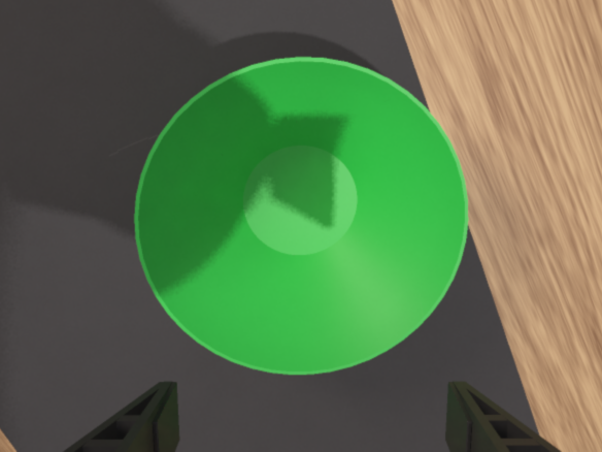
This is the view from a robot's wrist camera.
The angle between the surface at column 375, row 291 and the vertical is 45°.
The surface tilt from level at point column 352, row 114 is 45°.
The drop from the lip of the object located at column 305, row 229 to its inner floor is 0.037 meters.
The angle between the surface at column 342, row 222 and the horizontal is 0°.
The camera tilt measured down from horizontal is 71°.
